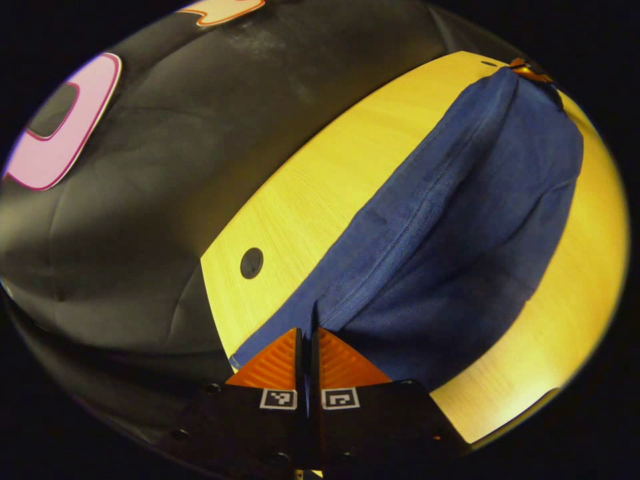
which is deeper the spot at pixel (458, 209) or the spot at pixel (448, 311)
spot at pixel (458, 209)

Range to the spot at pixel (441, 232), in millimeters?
150

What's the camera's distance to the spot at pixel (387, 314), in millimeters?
144

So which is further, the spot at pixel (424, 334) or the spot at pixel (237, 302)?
spot at pixel (237, 302)

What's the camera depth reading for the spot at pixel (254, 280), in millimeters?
264

